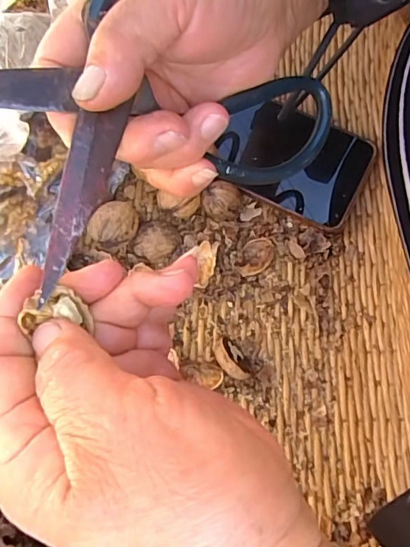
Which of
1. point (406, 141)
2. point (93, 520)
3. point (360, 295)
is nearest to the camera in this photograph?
point (93, 520)

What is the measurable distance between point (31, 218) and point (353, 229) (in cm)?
23.0

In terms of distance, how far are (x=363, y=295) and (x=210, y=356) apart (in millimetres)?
117

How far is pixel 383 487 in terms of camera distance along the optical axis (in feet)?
0.993

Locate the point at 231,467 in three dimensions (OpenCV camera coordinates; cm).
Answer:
(0.7, 5.1, 13.6)

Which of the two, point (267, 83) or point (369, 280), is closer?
point (267, 83)

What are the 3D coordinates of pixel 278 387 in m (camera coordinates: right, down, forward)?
(0.049, 0.073, 0.328)

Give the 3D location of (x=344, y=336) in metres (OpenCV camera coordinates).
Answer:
(0.098, 0.042, 0.339)

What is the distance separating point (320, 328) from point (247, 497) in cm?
22.1

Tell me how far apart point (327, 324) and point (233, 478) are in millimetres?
224

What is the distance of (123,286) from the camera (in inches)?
7.39

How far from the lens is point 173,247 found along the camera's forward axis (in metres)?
0.347

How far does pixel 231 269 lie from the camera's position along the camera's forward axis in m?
0.354

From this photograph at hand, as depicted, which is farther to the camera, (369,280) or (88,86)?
(369,280)

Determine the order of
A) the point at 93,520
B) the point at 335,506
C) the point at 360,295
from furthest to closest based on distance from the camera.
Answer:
the point at 360,295, the point at 335,506, the point at 93,520

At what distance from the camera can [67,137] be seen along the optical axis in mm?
183

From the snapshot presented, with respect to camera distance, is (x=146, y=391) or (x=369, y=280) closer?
(x=146, y=391)

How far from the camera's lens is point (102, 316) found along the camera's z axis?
0.189 meters

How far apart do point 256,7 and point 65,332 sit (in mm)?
149

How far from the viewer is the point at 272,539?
0.133 metres

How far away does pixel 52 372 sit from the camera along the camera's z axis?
0.154 metres

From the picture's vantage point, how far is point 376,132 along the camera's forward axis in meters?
0.355

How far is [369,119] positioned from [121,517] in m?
0.328
